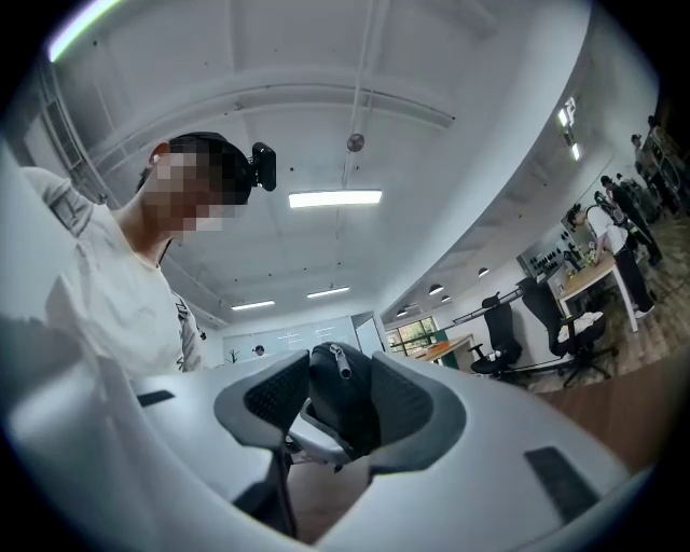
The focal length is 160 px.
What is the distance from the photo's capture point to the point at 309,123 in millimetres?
1659

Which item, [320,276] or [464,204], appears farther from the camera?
[320,276]

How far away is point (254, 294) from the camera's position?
534.7 cm

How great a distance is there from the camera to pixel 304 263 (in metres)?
4.468

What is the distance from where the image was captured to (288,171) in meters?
2.233

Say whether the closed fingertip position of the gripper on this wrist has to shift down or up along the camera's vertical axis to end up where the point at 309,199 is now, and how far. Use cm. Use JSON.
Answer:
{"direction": "up", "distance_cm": 90.8}

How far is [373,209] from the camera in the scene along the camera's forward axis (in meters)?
3.346

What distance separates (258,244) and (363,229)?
2493 mm

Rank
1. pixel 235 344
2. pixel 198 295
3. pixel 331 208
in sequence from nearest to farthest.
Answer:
pixel 331 208
pixel 198 295
pixel 235 344

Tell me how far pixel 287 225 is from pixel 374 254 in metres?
2.787

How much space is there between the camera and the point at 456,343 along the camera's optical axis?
197.8 centimetres

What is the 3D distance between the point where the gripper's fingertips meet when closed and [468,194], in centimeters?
275.9

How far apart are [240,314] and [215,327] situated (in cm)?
104.4

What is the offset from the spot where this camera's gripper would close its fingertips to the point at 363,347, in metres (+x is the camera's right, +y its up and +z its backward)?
(0.538, -1.823, -3.638)

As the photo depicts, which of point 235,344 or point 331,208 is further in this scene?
point 235,344

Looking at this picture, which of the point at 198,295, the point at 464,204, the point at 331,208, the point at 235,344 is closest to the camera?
the point at 464,204

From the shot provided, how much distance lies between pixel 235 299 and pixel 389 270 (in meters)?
5.403

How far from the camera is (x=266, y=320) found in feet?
16.507

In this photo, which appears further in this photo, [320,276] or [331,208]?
[320,276]

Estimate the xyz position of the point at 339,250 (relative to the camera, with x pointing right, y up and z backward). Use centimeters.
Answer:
(-8.5, 55.6, -434.3)

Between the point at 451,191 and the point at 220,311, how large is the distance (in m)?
6.877

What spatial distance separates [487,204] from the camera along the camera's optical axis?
63.19 inches

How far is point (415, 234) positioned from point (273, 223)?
2930 mm

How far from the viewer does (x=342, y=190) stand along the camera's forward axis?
186.3 centimetres

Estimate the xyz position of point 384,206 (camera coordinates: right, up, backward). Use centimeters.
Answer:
(91.2, 140.3, -331.8)

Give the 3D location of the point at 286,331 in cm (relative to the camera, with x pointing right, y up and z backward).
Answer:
(-180.8, -195.2, -492.2)

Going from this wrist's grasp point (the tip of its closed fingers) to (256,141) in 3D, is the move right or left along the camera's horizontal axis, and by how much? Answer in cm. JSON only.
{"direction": "left", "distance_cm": 114.8}
